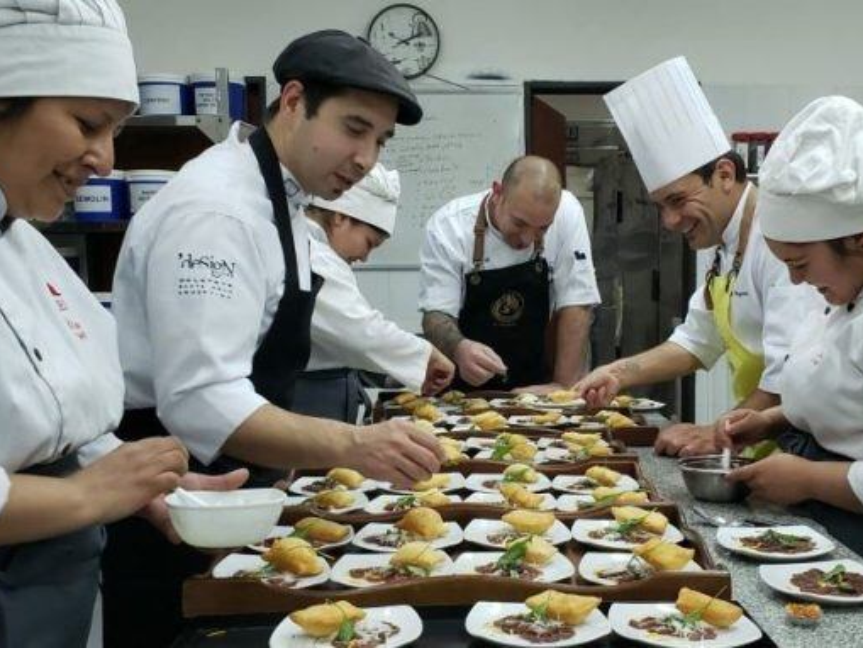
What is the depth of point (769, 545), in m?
1.645
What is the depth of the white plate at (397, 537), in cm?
164.4
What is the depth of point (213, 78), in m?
3.796
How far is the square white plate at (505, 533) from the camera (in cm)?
167.2
